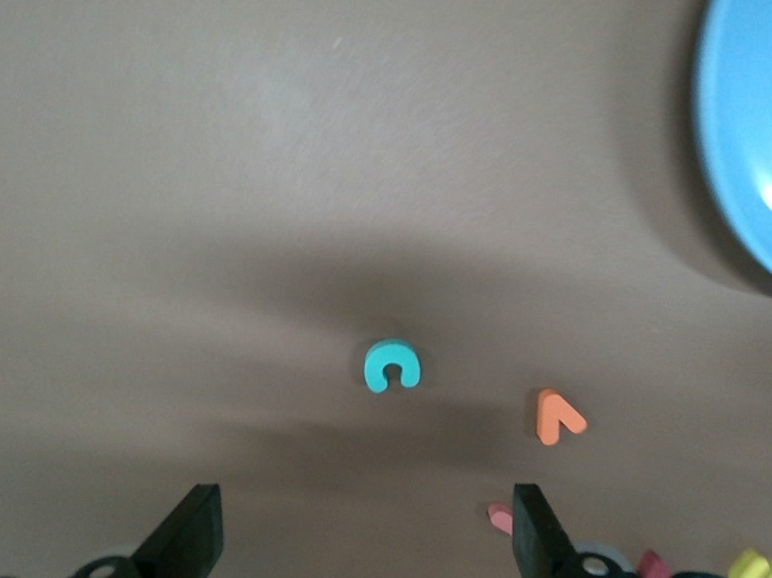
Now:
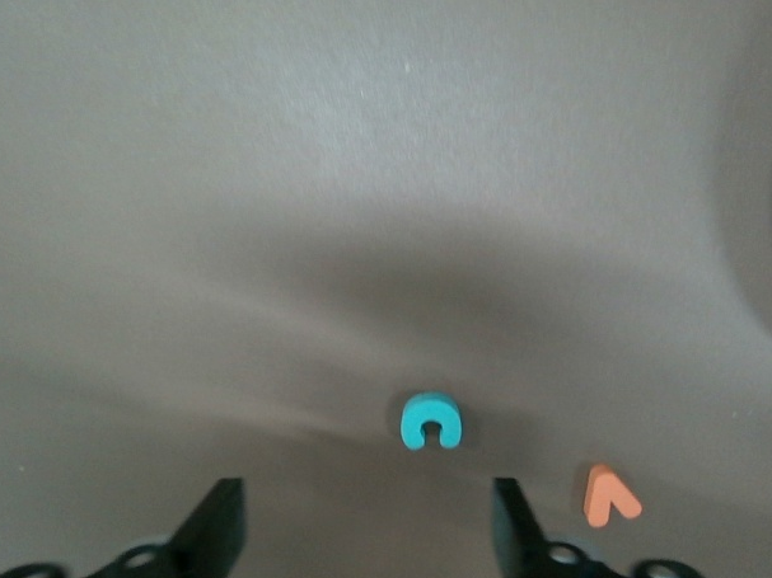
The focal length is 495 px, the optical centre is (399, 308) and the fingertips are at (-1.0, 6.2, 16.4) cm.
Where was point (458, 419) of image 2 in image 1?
[416, 360]
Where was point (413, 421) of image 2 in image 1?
[376, 366]
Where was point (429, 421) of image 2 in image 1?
[390, 365]
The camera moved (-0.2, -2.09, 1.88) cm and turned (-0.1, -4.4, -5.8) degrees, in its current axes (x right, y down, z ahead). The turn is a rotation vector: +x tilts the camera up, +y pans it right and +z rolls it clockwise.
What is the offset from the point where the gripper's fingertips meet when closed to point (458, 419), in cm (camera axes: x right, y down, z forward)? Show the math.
Same point in image 1: (416, 360)
Lens distortion: small
Corrected for the turn = (416, 360) rotated by (0.1, 4.4, 5.8) degrees = (449, 363)
Parallax in y = 363 - 419 = -56 px
Pixels from centre = 363 - 308 = 55 px
Depth = (focal length * move down - pixels from centre * move ahead) / parallax = (495 * (-2.09) - 55 * 1.88) / (-56) = (-1034.55 - 103.4) / (-56) = -1137.95 / (-56) = 20.3 cm
Right of the camera = (x - centre x) * depth / focal length = (458 - 399) * 20.3 / 495 = 2.4 cm
Down from the camera = (y - centre y) * depth / focal length = (419 - 308) * 20.3 / 495 = 4.6 cm
From the fingertips = (right, down, depth) - fingertips = (2.4, 4.6, 20.3) - (-1.0, 6.2, 16.4) = (3.4, -1.6, 3.9) cm
Between the fingers? no
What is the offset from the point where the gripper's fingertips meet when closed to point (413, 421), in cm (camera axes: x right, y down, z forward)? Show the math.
Same point in image 1: (376, 366)
Lens distortion: small
Corrected for the turn = (376, 366) rotated by (0.1, 4.4, 5.8) degrees = (408, 364)
Parallax in y = 364 - 421 = -57 px
Pixels from centre = 364 - 308 = 56 px
Depth = (focal length * move down - pixels from centre * move ahead) / parallax = (495 * (-2.09) - 56 * 1.88) / (-57) = (-1034.55 - 105.28) / (-57) = -1139.83 / (-57) = 20.0 cm
Right of the camera = (x - centre x) * depth / focal length = (413 - 399) * 20.0 / 495 = 0.6 cm
Down from the camera = (y - centre y) * depth / focal length = (421 - 308) * 20.0 / 495 = 4.6 cm
From the fingertips = (right, down, depth) - fingertips = (0.6, 4.6, 20.0) - (-1.0, 6.2, 16.4) = (1.6, -1.6, 3.6) cm
Between the fingers? no
